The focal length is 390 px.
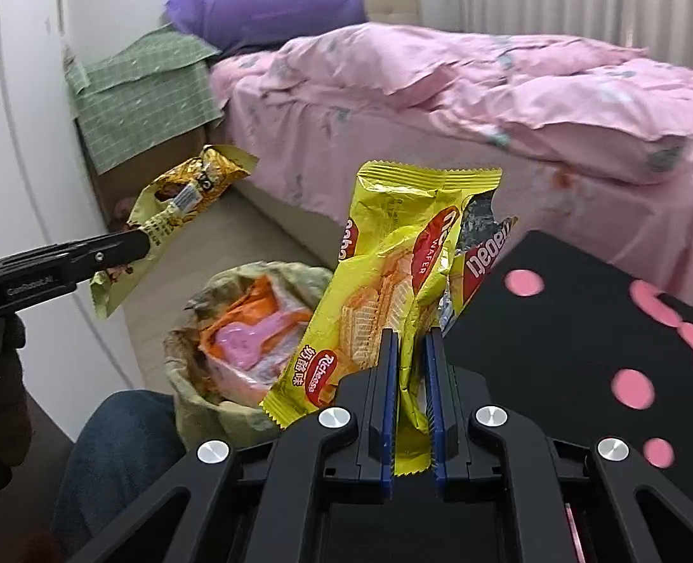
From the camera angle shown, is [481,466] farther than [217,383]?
No

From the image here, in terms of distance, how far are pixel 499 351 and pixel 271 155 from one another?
111.0 centimetres

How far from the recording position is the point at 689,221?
393 mm

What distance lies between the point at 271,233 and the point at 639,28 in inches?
84.52

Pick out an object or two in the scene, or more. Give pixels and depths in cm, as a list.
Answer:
- bright yellow Nabati wafer wrapper [384, 287]: 13.6 cm

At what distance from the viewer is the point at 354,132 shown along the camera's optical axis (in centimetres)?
82.5

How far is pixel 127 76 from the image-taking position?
1257 mm

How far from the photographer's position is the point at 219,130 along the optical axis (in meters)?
1.638

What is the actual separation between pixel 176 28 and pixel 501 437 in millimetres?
2074

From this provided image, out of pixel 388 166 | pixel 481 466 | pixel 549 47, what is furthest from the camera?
pixel 549 47

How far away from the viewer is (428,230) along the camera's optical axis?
0.141 meters

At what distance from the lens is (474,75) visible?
0.637 meters

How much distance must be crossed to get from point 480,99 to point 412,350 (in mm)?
607

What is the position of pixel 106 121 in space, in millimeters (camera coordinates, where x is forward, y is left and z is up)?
(1300, 1022, 610)

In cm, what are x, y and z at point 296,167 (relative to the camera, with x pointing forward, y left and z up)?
(113.8, 15.7, 33.5)

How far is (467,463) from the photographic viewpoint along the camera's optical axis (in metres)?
0.070

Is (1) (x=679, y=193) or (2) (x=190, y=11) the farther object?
(2) (x=190, y=11)

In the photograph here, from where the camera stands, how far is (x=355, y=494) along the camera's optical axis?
0.072 metres
